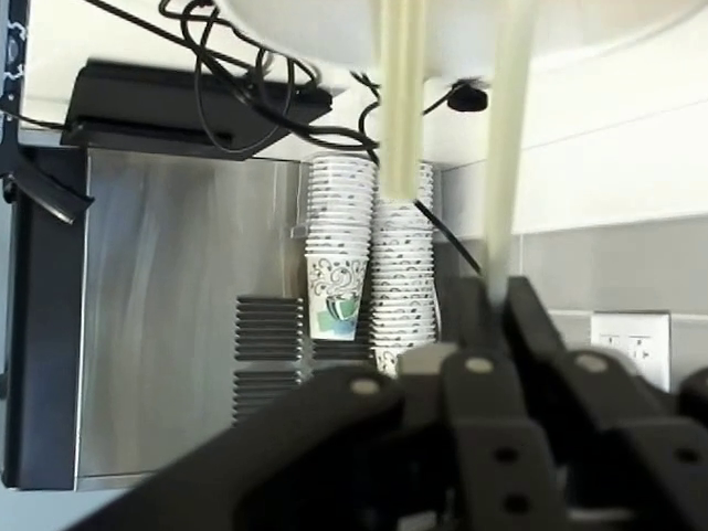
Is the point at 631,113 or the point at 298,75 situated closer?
the point at 298,75

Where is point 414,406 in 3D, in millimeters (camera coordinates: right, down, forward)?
(9, 21, 123)

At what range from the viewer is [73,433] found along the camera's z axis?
1.01 m

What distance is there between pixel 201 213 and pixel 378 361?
31.7cm

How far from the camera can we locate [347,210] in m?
1.09

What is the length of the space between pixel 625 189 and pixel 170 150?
1.693 ft

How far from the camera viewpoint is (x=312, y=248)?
1103mm

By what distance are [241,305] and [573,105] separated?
521mm

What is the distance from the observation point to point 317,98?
0.73 meters

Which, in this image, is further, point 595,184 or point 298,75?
point 595,184

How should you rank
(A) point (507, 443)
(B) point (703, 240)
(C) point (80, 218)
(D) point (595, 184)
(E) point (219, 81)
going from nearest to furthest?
(A) point (507, 443)
(E) point (219, 81)
(B) point (703, 240)
(D) point (595, 184)
(C) point (80, 218)

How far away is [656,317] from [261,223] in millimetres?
538

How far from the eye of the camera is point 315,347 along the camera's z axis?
1.13m

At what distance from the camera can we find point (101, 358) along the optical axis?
3.368 ft

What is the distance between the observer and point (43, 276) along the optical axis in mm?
1004

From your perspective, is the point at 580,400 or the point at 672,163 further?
the point at 672,163

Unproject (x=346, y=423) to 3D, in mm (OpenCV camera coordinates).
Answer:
(-1, 21, 109)

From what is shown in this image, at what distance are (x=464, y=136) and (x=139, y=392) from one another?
52.2 cm

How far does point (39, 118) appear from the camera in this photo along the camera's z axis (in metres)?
0.88

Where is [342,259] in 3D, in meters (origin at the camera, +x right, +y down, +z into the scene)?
(-0.015, -0.008, 1.089)

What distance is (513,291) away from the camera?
0.15m

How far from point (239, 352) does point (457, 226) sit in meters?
0.36

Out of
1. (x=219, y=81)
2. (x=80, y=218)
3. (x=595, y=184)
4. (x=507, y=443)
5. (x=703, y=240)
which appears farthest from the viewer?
(x=80, y=218)
